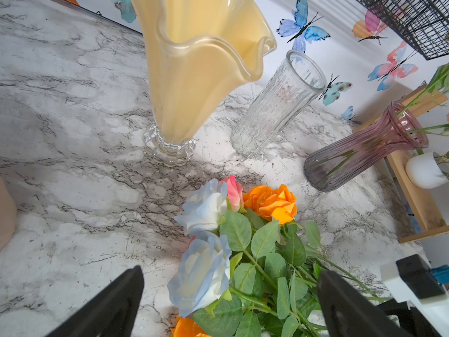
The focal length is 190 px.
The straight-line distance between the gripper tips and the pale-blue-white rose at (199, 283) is 9.5 centimeters.
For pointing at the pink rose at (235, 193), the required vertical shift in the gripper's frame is down.
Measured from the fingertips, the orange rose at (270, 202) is 20.2 centimeters away.
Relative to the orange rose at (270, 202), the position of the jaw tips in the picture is lower.
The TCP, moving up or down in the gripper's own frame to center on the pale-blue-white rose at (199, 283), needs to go 7.7 centimeters down.
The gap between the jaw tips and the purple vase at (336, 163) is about 39.6 centimeters.
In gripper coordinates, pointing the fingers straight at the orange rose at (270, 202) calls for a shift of 6.3 centimeters right and 8.1 centimeters down.
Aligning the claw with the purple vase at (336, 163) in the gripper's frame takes 23.2 centimeters right and 8.1 centimeters down.
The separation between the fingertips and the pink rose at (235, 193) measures 15.6 centimeters.
